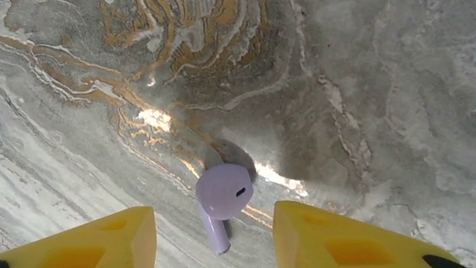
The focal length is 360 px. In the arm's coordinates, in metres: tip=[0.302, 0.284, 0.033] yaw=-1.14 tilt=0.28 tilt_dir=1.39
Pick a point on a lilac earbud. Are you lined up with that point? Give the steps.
Lilac earbud: at (223, 188)
Where the gripper would land: (221, 196)
Offset right in the picture: about 0.001 m
Offset up in the picture: about 0.002 m
Picture right, in the arm's axes = (cos(yaw), sin(yaw)) = (cos(-1.14), sin(-1.14)) = (0.418, -0.909)
Picture up, in the arm's axes = (-sin(yaw), cos(yaw)) = (0.909, 0.418)
Move = offset right * picture right + offset up * picture up = 0.001 * (0.418, -0.909) + 0.002 * (0.909, 0.418) = (0.002, 0.000) m
New position = tip + move = (0.302, 0.284) + (0.002, 0.000) = (0.304, 0.284) m
Distance to move = sqrt(0.002^2 + 0.000^2) = 0.002 m
Lined up (within 0.02 m)? 0.002 < 0.02, so yes
